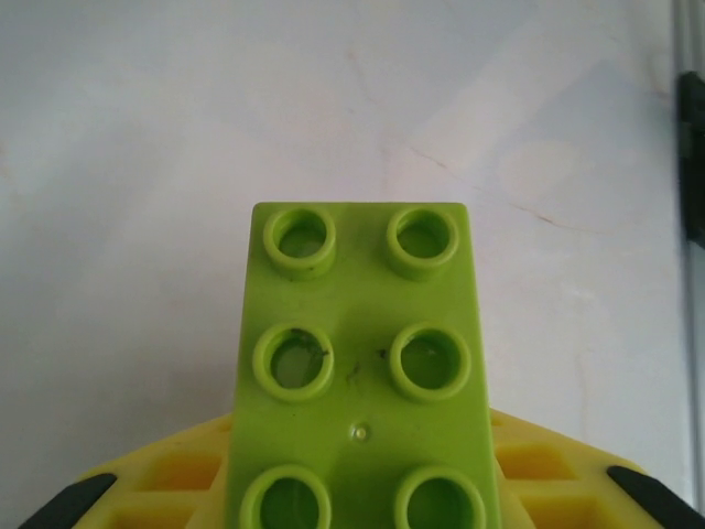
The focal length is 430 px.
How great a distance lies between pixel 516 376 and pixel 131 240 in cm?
17.5

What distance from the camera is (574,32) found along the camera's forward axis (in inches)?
13.65

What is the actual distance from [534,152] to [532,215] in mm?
48

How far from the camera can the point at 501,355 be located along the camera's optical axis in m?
0.205

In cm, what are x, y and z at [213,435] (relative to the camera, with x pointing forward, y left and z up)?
(7.3, 2.4, -2.9)

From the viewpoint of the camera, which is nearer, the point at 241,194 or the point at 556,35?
the point at 241,194

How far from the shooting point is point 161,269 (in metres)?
0.152

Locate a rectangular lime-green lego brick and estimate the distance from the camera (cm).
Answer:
(361, 364), 5.7 cm

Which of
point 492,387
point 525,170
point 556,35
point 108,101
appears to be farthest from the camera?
point 556,35

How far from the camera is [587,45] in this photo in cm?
35.0

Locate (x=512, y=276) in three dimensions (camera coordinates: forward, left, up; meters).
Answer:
(0.225, -0.083, -0.006)

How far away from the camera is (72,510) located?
54 millimetres

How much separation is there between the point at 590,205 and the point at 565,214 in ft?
0.096

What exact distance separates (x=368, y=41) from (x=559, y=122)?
145 mm

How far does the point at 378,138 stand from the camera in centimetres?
21.7

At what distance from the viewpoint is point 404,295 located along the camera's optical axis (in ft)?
0.197

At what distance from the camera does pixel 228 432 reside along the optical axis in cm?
7.5

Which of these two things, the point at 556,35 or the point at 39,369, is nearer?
the point at 39,369
